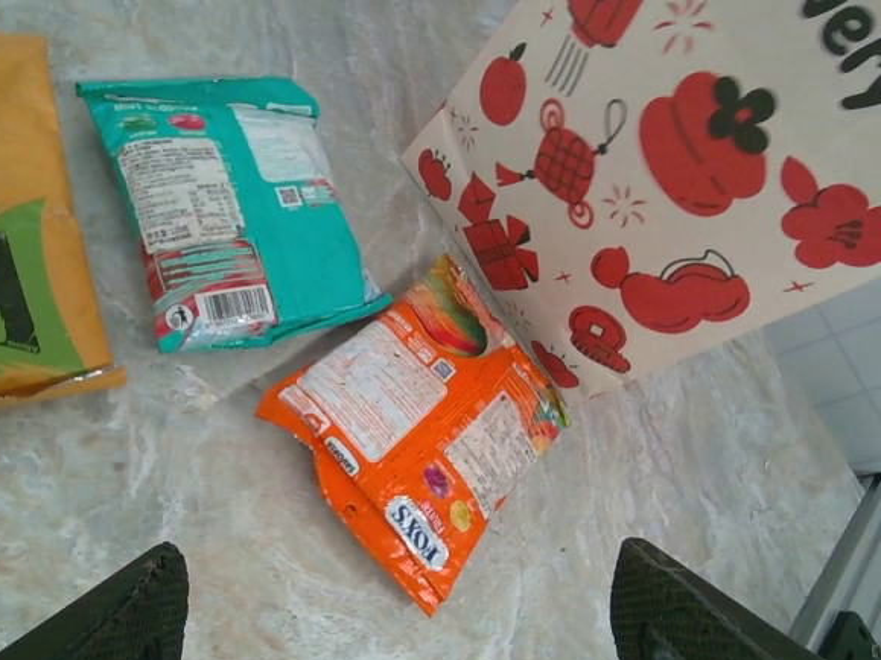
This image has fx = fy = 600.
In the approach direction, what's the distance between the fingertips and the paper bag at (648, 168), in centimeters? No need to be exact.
21 centimeters.
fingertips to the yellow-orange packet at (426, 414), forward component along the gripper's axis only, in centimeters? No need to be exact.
20 centimeters.
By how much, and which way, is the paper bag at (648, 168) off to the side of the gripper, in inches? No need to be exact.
5 inches right.
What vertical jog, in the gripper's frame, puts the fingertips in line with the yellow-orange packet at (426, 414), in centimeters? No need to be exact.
9 centimeters down.
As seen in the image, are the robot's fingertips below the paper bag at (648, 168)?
Yes.
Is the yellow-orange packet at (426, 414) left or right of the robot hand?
Right.
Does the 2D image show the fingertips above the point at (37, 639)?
Yes.
